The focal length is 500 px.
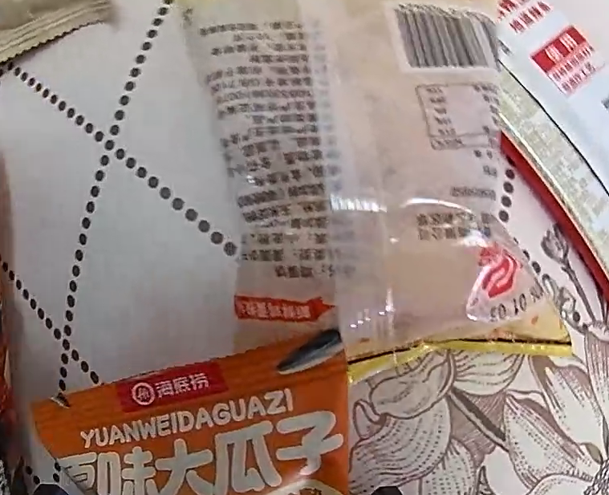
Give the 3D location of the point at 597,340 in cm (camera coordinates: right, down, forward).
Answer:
(9.0, 2.2, 13.1)

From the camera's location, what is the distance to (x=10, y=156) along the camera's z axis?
0.139 metres

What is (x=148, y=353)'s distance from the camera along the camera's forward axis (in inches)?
5.00

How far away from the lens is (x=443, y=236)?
0.114 metres

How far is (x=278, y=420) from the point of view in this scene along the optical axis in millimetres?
105

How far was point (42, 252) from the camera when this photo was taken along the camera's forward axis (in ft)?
0.446

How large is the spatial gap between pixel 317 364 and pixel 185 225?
5.2 cm

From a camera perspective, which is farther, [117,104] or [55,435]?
[117,104]

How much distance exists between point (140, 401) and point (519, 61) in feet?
0.462

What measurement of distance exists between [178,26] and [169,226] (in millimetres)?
59

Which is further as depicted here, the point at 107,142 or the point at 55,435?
the point at 107,142

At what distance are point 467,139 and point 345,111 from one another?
0.030 m

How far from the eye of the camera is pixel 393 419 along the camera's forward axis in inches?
4.69

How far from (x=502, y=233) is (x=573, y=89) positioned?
5.6 centimetres

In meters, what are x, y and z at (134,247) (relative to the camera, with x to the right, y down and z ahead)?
(-0.046, -0.001, 0.132)

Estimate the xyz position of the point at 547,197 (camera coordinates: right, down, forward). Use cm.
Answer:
(7.1, -1.8, 13.4)

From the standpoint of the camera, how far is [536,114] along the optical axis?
0.435ft

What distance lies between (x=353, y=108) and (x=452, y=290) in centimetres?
4.7

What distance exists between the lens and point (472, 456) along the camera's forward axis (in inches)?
4.75

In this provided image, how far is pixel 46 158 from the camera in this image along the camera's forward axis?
0.449 feet
